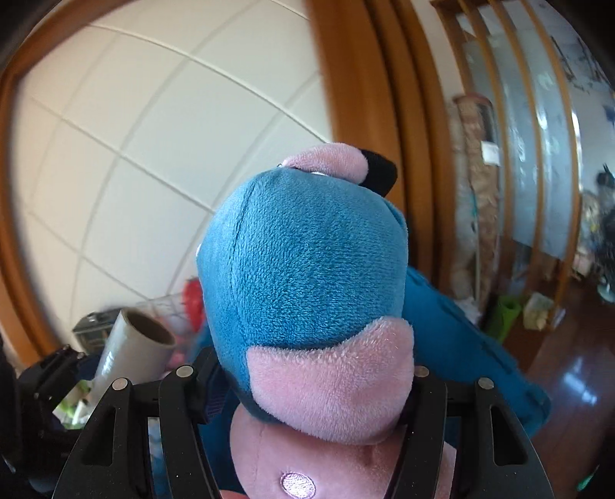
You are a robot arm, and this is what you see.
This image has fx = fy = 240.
more remote of the plush toy at pixel x=303, y=276 and the spot at x=491, y=356	spot at x=491, y=356
depth at the spot at x=275, y=446 (inches)	3
nearer of the spot at x=441, y=226 and the spot at x=300, y=324	spot at x=300, y=324
